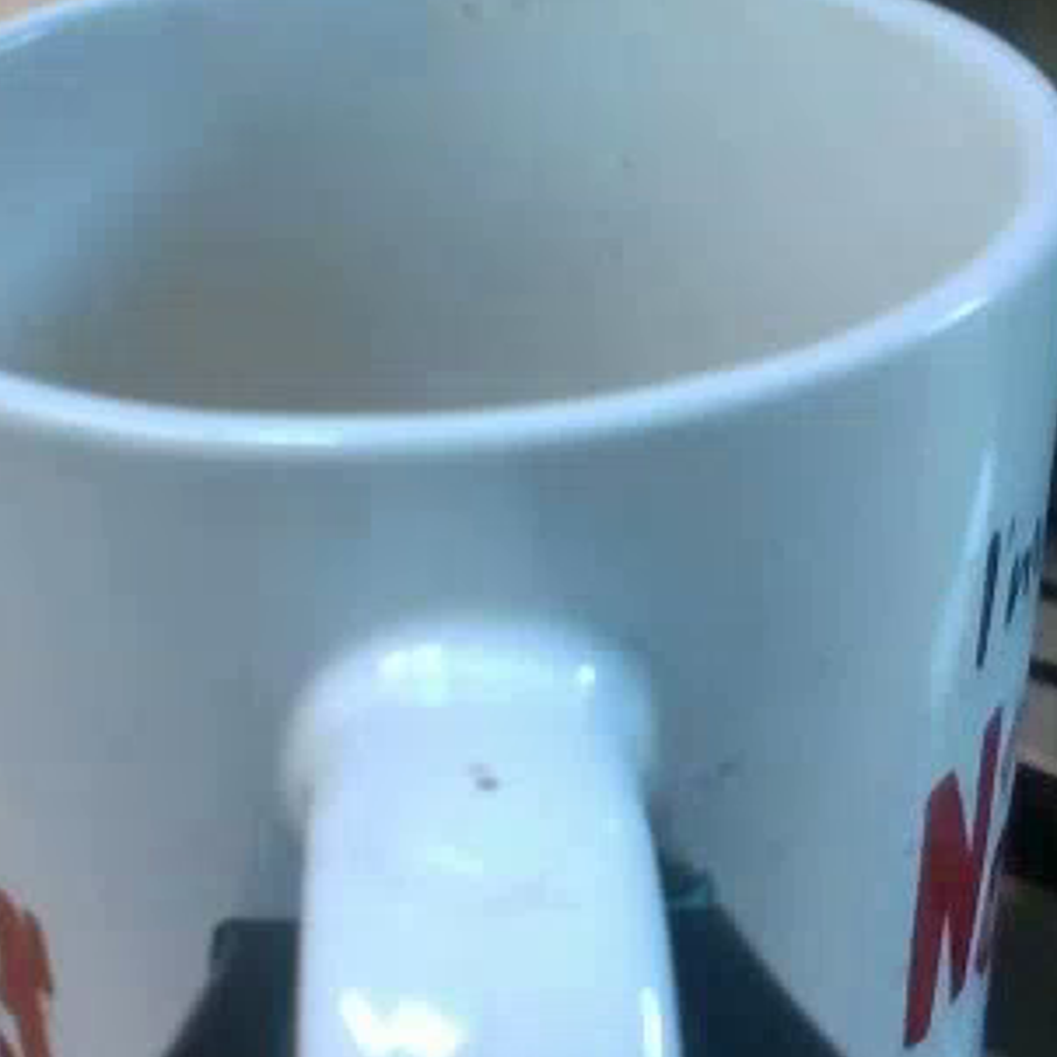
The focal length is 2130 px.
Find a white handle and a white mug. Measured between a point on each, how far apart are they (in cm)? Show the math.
White handle: pixel (484, 1013), depth ~ 9.1 cm
White mug: pixel (323, 575), depth ~ 11.3 cm
Offset in the image plane ~ 2.0 cm
Depth offset = 11.3 - 9.1 = 2.2 cm
Distance = sqrt(offset in the image plane**2 + depth offset**2) = sqrt(2.0**2 + 2.2**2) = 3.0 cm
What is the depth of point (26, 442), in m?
0.114
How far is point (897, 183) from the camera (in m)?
0.156
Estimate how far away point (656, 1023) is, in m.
0.092
